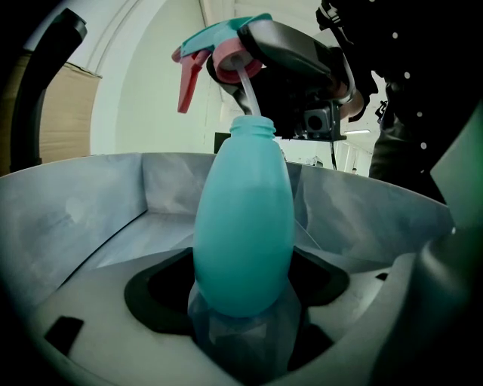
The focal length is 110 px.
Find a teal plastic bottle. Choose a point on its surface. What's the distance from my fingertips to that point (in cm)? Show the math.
Where the fingertips would meet: at (250, 244), depth ≈ 11.0 cm
Teal plastic bottle: at (244, 227), depth ≈ 5.6 cm
Forward = object depth − fingertip depth = 5.6 − 11.0 = -5.4 cm
Right of the fingertips ≈ -0.7 cm
Down from the fingertips ≈ -3.6 cm
Total distance = √(forward² + right² + down²) = √((-5.4)² + (-0.7)² + (-3.6)²) = 6.5 cm
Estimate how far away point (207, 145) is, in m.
1.980
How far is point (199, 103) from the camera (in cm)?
131.3
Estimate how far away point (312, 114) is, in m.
0.104
